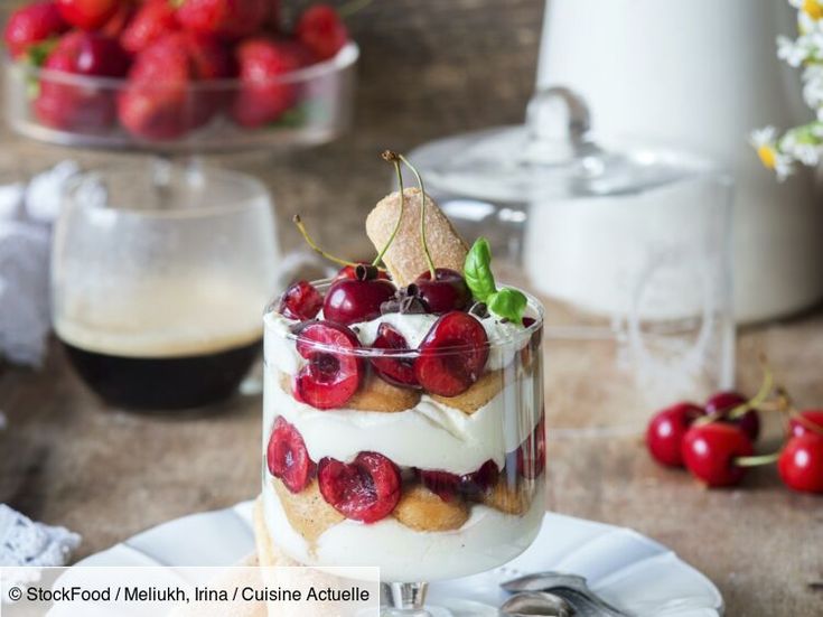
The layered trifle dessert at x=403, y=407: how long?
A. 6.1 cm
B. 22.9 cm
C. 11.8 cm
C
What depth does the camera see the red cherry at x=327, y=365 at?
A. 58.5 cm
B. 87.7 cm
A
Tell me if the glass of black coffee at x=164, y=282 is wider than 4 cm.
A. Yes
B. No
A
